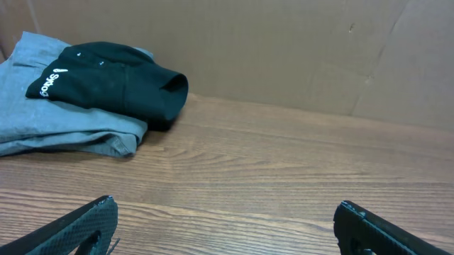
How big is the gap between the gripper tips and the dark garment at pixel x=103, y=76? In m, please.
~0.38m

need to line the fingers up with the grey garment at pixel x=43, y=124, which way, left or right?
left

Estimate how much forward motion is left before the fingertips draw even with the grey garment at pixel x=43, y=124. In m, please.
~0.22m

